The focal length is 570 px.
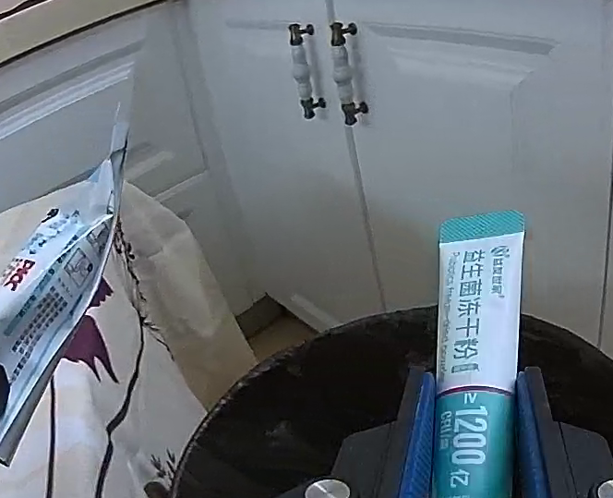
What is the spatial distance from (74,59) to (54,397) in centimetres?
69.4

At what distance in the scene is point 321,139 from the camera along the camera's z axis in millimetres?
727

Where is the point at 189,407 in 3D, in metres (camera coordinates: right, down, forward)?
(-0.099, 0.124, 0.442)

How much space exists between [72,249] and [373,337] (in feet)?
0.768

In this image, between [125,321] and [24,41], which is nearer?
[125,321]

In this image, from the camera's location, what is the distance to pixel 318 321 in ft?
3.437

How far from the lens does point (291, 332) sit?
117.2cm

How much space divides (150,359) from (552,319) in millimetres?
392

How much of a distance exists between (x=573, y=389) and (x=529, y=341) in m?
0.041

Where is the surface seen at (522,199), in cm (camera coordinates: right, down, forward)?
(19.9, -4.7, 50.2)

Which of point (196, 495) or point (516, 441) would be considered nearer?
point (516, 441)

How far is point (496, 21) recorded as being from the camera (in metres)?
0.427

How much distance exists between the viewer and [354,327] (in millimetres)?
368

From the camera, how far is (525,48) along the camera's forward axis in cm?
41.6

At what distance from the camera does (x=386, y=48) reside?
1.818 ft

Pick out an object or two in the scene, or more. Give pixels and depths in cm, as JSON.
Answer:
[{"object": "open bin", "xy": [254, 426], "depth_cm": 34.6}]

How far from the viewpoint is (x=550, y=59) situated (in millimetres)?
403

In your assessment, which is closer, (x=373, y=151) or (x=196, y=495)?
(x=196, y=495)
